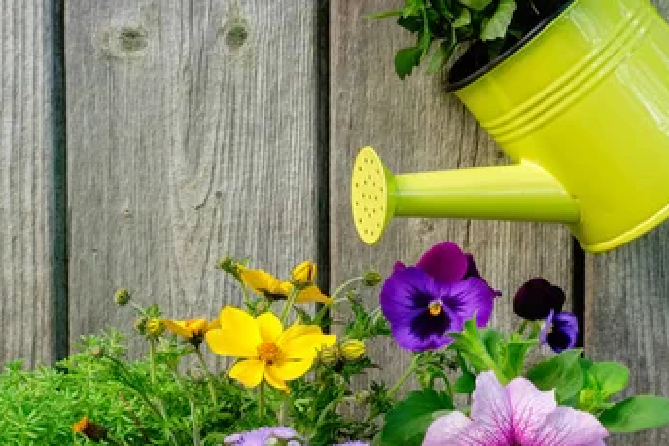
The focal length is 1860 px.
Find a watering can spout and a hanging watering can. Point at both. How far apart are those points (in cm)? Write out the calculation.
Watering can spout: at (456, 195), depth ≈ 102.4 cm
Hanging watering can: at (582, 115), depth ≈ 102.3 cm
Difference across the image ≈ 8.2 cm
Depth difference = 102.4 − 102.3 = 0.1 cm
Straight-line distance = √(difference across the image² + depth difference²) = √(8.2² + 0.1²) = 8.2 cm
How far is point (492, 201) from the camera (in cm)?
103.2
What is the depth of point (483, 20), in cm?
103.8
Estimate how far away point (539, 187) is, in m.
1.04
